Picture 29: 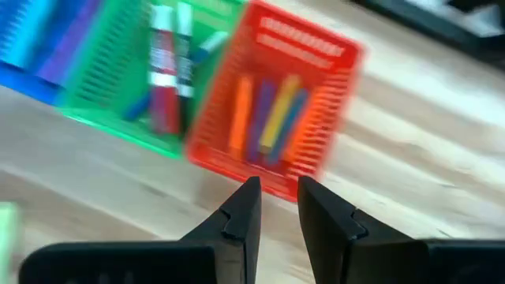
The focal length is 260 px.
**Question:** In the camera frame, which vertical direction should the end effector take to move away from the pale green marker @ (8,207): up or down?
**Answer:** up

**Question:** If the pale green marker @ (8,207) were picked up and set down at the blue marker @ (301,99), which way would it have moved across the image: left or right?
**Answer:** right

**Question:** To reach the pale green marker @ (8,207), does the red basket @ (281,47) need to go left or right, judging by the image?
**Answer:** left

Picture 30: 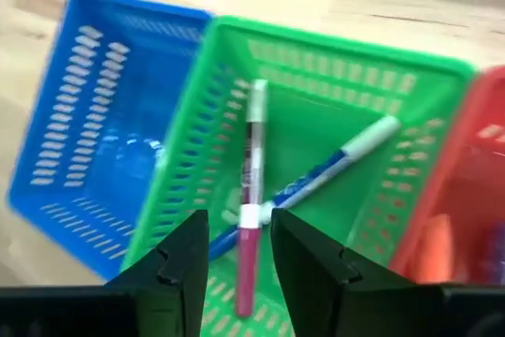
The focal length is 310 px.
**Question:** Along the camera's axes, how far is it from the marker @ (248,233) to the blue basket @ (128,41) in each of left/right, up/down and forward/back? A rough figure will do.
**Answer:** 8 cm left / 13 cm up / 6 cm forward

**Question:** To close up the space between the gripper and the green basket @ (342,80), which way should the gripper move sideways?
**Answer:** right

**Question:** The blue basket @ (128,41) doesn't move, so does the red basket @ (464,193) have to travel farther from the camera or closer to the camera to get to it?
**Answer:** farther

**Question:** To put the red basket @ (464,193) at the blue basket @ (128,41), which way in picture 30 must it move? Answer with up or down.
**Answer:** up

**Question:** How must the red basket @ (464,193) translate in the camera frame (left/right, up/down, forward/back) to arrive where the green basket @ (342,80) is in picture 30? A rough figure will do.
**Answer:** 6 cm left / 5 cm up / 0 cm back

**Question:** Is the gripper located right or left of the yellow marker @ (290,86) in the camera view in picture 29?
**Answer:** left

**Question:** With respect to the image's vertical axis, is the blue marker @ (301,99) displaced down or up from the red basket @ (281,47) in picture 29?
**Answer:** down

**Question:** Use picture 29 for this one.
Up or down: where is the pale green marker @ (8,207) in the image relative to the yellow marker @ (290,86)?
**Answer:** down

